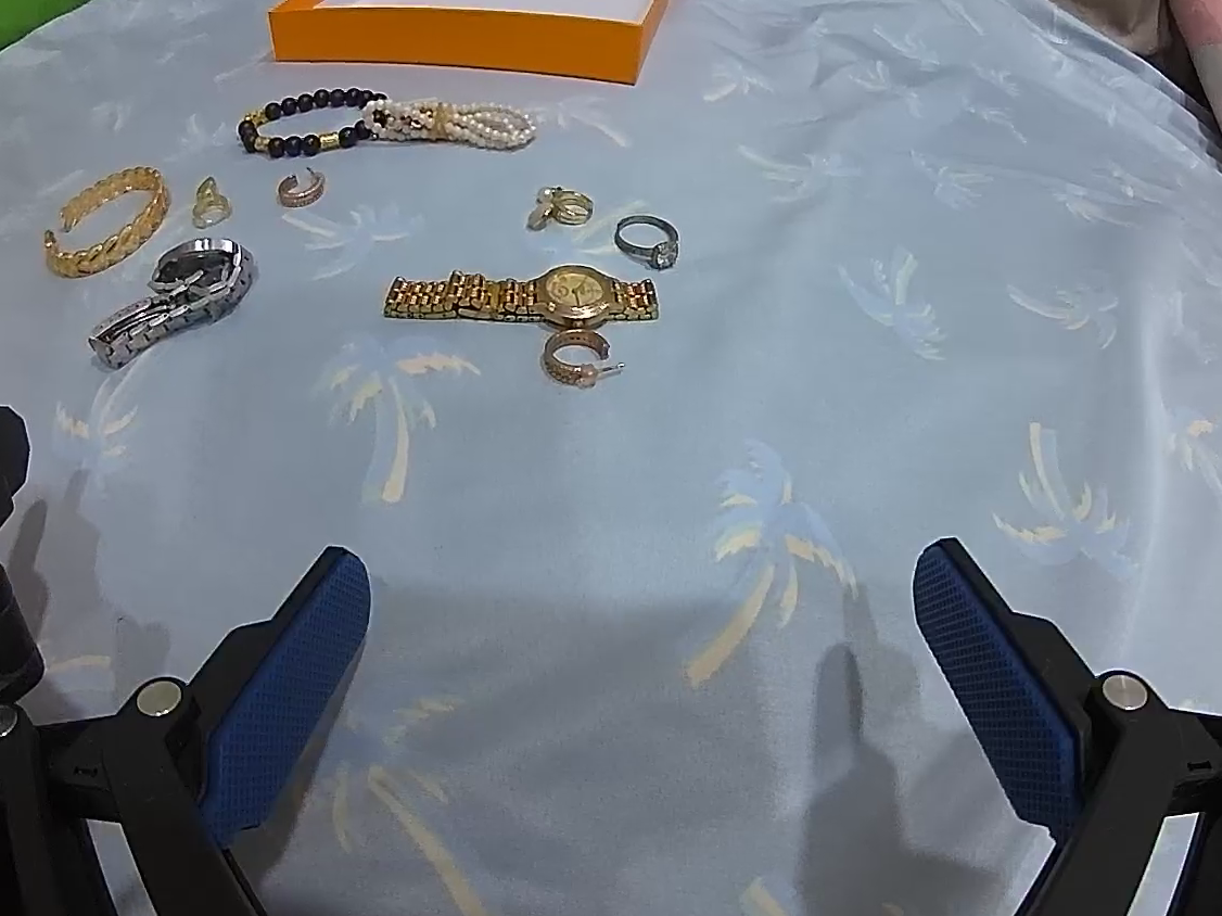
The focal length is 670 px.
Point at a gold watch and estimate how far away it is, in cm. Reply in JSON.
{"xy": [576, 296], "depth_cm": 18.8}
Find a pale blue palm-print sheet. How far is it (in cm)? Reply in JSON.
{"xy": [649, 771], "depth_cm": 11.0}
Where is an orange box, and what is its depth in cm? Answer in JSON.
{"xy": [588, 26], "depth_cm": 28.3}
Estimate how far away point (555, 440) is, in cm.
16.0
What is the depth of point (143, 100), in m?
0.27
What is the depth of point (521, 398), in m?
0.17
